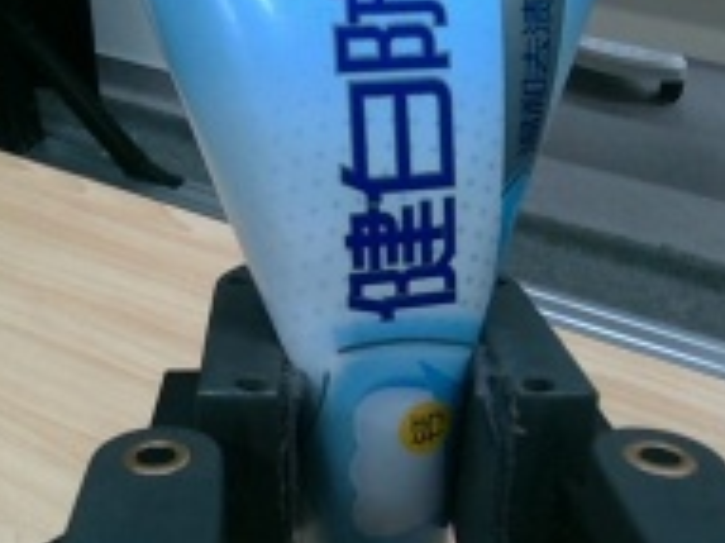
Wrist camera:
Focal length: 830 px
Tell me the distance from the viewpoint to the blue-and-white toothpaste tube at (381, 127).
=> I'd say 0.075 meters.
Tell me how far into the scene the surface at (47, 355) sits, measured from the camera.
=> Looks like 0.430 meters.
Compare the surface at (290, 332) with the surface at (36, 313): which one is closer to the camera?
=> Looks like the surface at (290, 332).
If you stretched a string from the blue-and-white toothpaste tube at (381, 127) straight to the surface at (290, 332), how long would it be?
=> Close to 0.022 meters.
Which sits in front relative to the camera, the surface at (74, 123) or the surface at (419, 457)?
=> Looks like the surface at (419, 457).
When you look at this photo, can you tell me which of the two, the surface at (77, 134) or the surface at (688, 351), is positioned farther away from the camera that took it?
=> Farther: the surface at (77, 134)
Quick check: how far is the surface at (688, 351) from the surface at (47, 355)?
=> They're about 1.167 meters apart.
